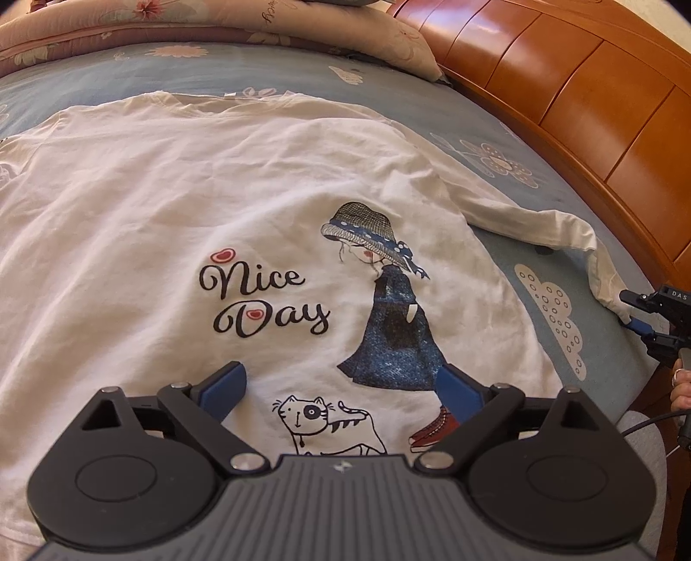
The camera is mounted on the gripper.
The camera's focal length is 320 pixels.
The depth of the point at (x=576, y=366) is 9.3 in.
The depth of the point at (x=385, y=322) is 7.8 in.
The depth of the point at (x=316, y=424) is 5.8 in.
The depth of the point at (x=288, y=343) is 6.7 in.
